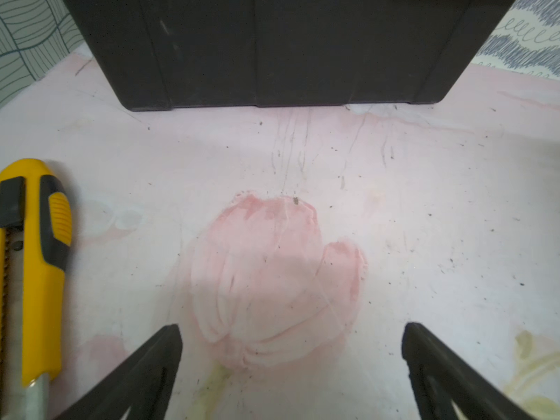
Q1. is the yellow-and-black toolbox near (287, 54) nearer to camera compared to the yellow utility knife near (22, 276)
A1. no

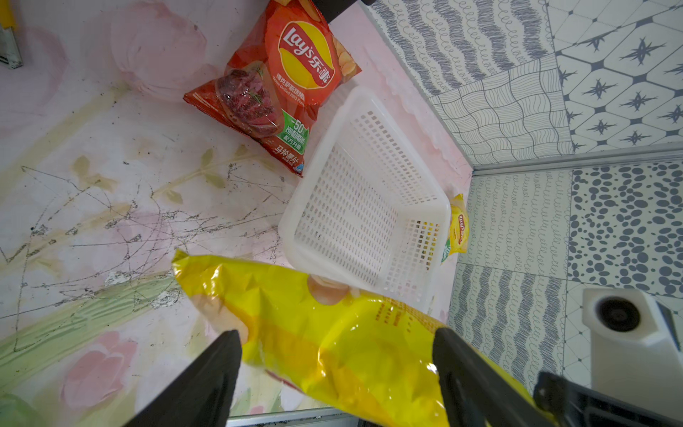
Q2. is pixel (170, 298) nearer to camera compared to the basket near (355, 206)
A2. yes

